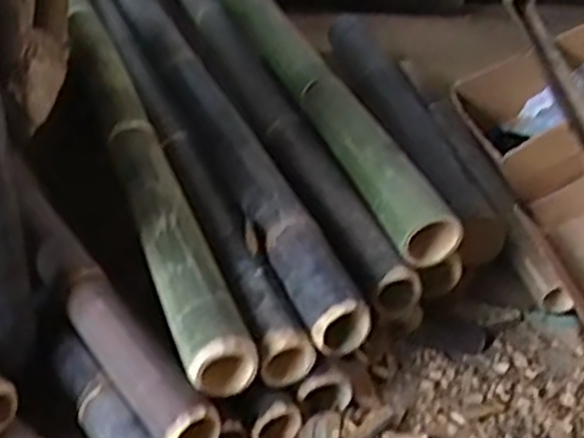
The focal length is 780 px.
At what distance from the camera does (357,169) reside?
96.4 cm

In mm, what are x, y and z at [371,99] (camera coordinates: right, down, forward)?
(129, -195, 1267)

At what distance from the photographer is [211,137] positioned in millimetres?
1082

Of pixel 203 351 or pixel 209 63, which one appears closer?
pixel 203 351

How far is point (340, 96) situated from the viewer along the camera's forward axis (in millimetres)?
1054

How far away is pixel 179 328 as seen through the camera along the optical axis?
781 millimetres

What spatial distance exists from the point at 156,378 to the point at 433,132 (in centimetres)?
63.6

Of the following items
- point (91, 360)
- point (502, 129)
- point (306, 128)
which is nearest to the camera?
point (91, 360)

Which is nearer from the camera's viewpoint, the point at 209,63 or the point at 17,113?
the point at 17,113

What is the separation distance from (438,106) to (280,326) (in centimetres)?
58.8

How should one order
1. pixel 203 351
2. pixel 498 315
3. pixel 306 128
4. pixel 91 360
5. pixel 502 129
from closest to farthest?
pixel 203 351 → pixel 91 360 → pixel 498 315 → pixel 306 128 → pixel 502 129

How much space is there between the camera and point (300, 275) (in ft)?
2.71

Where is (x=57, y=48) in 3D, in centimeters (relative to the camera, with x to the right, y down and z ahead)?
(-39.5, -28.7, 128.8)

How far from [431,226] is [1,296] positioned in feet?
1.50

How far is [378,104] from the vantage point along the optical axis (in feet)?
4.12

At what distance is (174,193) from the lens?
947 millimetres

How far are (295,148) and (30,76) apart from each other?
0.45 meters

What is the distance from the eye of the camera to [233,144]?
3.433 ft

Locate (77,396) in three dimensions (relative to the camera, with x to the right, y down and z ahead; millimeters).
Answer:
(-223, 184, 811)

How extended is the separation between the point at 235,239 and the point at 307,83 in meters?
0.32

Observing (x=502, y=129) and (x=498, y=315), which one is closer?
(x=498, y=315)

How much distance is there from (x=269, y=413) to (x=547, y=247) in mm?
422

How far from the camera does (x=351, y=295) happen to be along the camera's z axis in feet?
2.53
